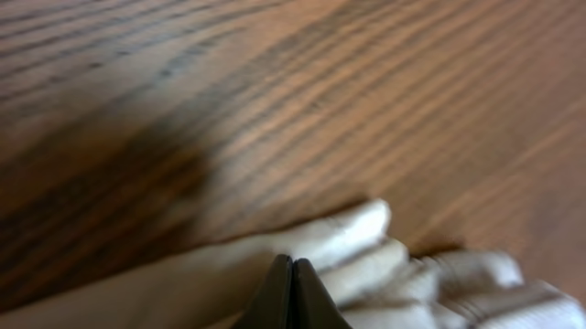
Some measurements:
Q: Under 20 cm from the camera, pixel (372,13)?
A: Yep.
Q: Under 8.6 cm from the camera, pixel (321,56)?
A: Nope.
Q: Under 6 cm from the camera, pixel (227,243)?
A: Nope.
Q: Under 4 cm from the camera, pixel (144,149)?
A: Nope.
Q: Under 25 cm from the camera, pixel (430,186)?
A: Yep.
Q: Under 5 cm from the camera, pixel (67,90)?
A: Nope.
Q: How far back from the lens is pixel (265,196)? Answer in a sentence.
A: The camera's distance to pixel (265,196) comes out to 11.5 cm.
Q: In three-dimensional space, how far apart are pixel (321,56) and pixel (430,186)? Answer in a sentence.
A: Pixel (321,56) and pixel (430,186) sit about 9.0 cm from each other.
